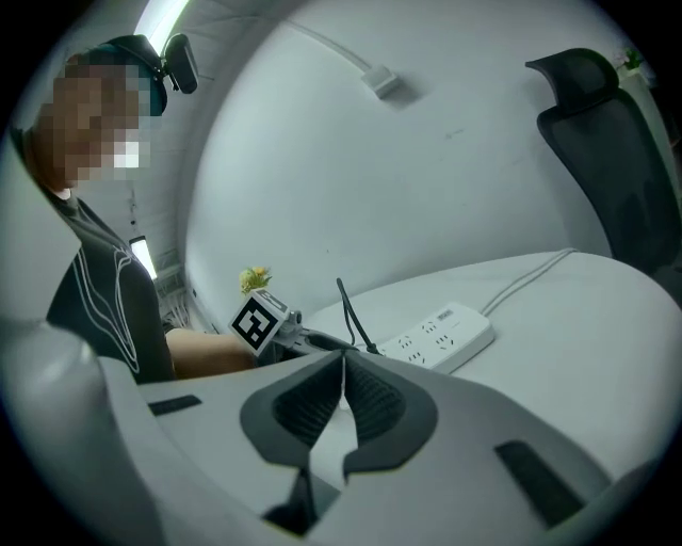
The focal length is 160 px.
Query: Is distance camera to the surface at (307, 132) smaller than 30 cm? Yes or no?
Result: no
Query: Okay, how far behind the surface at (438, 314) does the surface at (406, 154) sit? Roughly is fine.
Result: 16 cm
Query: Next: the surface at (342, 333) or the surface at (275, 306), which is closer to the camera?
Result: the surface at (275, 306)
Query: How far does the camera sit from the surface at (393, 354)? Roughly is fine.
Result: 22 cm
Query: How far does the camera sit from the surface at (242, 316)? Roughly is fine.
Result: 19 cm
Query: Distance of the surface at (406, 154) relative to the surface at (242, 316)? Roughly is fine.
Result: 56 cm
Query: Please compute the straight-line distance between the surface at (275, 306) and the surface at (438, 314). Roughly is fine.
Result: 25 cm
